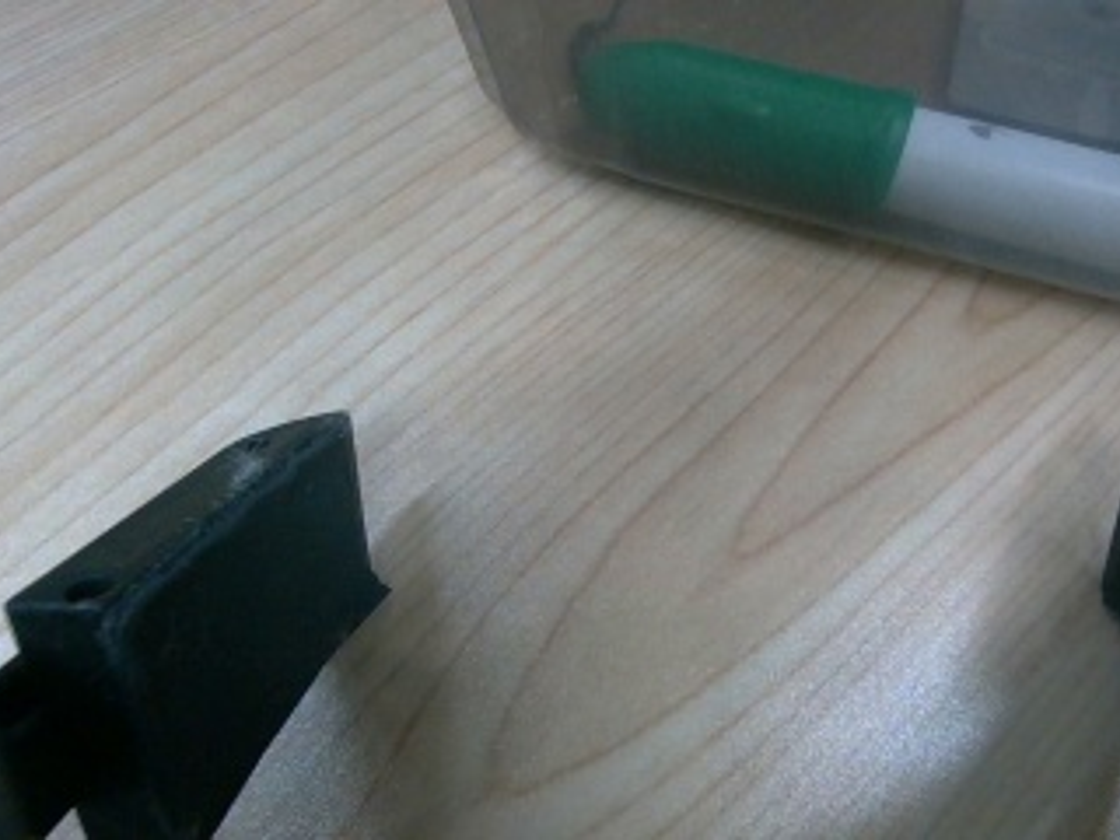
From the camera, how far is the container near [880, 141]? No need to be exact. -> 10 cm
Compute the real length of the green-capped marker near [782, 134]. No need to be exact. -> 5 cm
How wide is the green-capped marker near [782, 134] from the gripper's point of view? No need to be exact. -> 2 cm
